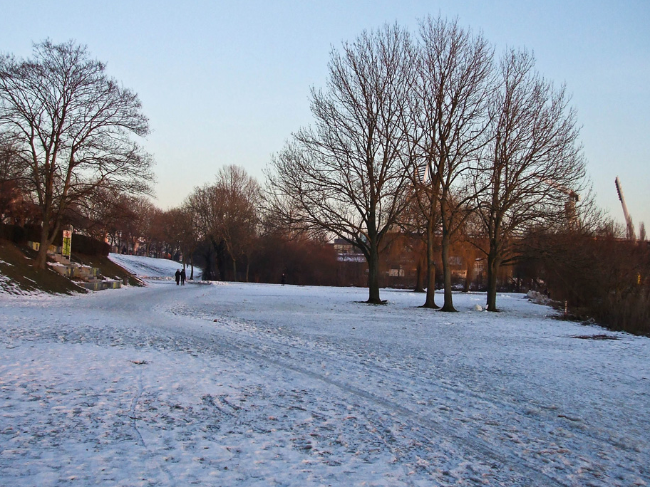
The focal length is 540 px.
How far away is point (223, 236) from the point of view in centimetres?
6666

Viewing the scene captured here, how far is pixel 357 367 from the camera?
390 inches

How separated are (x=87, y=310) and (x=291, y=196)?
42.0ft

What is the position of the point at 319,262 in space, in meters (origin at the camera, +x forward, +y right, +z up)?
(75.74, -0.75, -2.63)

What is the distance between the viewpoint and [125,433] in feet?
18.1

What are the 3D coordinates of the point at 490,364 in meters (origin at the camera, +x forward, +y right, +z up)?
(10.73, 3.25, -2.38)

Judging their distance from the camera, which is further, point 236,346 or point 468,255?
point 468,255

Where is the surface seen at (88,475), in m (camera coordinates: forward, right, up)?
(4.37, -1.91, -1.88)

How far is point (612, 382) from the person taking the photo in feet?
30.2

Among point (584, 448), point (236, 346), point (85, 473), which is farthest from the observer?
point (236, 346)

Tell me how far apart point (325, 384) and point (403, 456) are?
3146 millimetres

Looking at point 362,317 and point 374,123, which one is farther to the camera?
point 374,123

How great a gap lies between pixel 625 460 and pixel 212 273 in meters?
74.8

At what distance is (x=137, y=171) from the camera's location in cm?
3143

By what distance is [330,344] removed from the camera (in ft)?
42.0

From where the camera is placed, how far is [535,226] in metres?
27.6

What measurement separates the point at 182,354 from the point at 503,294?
53167 mm

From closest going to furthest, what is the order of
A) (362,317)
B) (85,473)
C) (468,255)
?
(85,473) < (362,317) < (468,255)

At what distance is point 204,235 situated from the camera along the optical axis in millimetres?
68425

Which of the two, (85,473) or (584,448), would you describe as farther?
(584,448)

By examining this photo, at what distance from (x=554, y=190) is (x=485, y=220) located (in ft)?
12.5

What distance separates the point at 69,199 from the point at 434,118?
68.4 ft

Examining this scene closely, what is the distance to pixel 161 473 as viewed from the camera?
451cm
